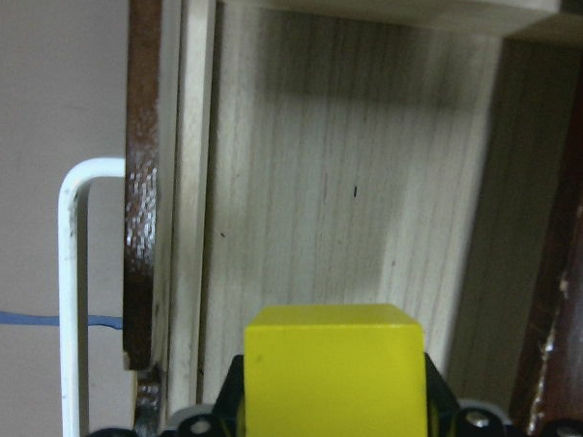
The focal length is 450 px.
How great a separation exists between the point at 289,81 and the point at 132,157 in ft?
0.29

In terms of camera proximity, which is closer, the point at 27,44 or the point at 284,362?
the point at 284,362

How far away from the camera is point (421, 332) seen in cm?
12.9

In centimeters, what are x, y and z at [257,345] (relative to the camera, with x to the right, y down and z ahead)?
(-1.0, 3.6, 12.8)

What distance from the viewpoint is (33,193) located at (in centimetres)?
32.6

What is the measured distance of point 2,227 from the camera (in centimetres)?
33.0

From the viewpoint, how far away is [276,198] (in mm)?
213

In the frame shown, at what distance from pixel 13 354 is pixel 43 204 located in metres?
0.12

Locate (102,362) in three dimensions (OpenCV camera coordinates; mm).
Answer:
(-151, 115, 366)

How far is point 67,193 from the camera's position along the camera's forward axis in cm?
17.2

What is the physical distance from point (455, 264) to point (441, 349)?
0.05m

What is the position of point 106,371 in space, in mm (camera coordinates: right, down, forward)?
(-149, 124, 369)

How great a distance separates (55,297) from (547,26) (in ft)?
1.17

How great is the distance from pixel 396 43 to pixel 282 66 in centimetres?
5.2

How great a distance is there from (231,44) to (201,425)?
0.15 metres

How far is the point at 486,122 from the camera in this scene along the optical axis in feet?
0.70

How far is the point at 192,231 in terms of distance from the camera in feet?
0.57

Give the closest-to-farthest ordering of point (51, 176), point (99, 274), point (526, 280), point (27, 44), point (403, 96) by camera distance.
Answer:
point (403, 96) < point (526, 280) < point (27, 44) < point (51, 176) < point (99, 274)

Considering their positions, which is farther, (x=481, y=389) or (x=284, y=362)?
(x=481, y=389)

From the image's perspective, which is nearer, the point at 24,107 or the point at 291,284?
the point at 291,284

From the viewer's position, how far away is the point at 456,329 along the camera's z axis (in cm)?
24.1

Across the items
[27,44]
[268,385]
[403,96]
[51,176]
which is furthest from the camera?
[51,176]

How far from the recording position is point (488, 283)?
0.24 metres
